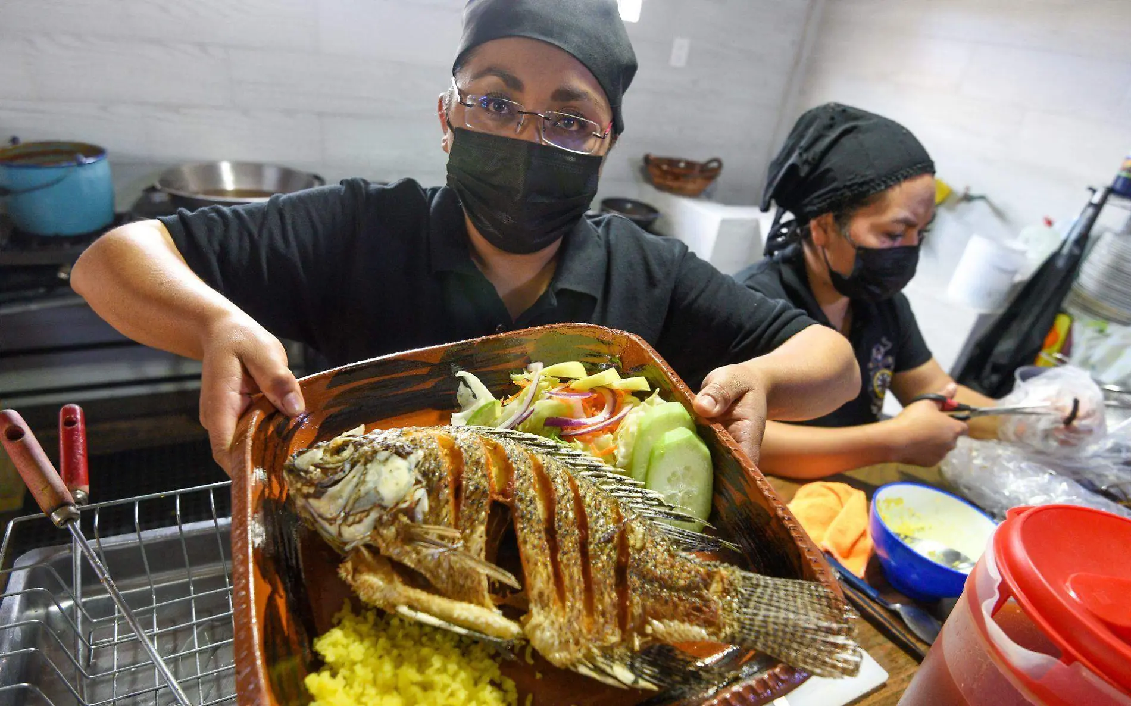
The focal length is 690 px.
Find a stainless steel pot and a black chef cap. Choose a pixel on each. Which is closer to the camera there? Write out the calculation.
Stainless steel pot: at (232, 182), depth ~ 131.2 cm
Black chef cap: at (841, 159), depth ~ 91.8 cm
Compare the depths: 91.8 < 131.2
Closer: black chef cap
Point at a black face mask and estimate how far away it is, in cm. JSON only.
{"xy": [520, 188], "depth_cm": 65.6}
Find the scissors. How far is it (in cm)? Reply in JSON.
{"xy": [975, 412], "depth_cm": 89.1}
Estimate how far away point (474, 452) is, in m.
0.45
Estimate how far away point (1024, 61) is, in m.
1.40
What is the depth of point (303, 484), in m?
0.42
